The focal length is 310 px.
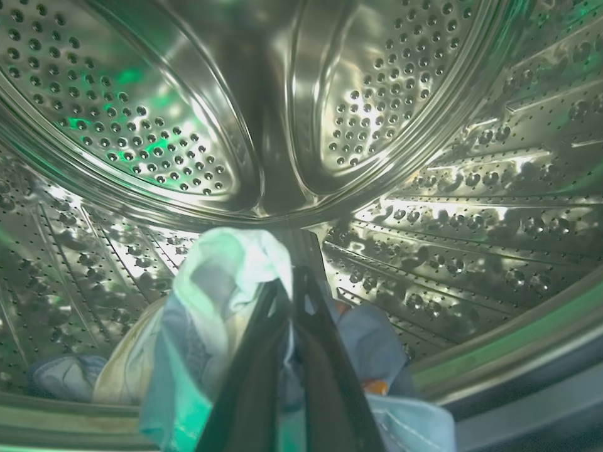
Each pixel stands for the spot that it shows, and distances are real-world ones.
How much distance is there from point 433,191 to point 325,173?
121 millimetres

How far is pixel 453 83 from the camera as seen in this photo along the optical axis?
321 millimetres

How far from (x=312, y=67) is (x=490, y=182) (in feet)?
0.649

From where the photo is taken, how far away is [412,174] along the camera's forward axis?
1.163 feet

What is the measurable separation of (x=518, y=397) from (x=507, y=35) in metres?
0.314

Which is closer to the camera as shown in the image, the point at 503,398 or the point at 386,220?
the point at 503,398

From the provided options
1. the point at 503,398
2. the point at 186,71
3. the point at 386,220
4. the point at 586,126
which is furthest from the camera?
the point at 386,220

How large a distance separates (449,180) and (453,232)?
6.2 centimetres

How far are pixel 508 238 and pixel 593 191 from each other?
0.064 m

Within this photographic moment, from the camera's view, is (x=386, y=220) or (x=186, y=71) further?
(x=386, y=220)

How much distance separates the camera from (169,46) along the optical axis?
270mm

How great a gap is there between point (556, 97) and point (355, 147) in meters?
0.184

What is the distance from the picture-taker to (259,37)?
0.887ft

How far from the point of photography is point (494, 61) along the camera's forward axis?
0.297 metres

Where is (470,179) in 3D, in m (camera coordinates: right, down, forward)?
(0.165, -0.045, 0.303)

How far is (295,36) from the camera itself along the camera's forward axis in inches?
10.84

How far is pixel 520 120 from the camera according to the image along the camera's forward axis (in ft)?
0.902

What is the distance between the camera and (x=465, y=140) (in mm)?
320

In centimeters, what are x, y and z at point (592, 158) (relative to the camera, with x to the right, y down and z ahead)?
(21.4, -5.0, 22.2)

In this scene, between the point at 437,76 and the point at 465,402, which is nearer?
the point at 465,402

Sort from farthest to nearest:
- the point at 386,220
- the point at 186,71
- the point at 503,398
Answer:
the point at 386,220 > the point at 186,71 > the point at 503,398

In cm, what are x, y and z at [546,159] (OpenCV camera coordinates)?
(20.1, -5.4, 25.0)

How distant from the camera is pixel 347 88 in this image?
326mm
